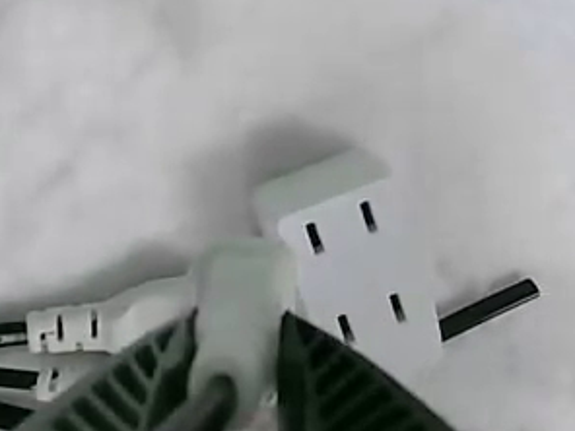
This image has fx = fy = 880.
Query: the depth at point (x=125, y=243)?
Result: ~19.3 centimetres.
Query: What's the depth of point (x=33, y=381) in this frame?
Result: ~18.6 centimetres.
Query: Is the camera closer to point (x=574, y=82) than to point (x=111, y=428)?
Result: No.
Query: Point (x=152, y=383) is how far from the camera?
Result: ~11.2 centimetres.
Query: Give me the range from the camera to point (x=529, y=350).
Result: ~22.6 centimetres.
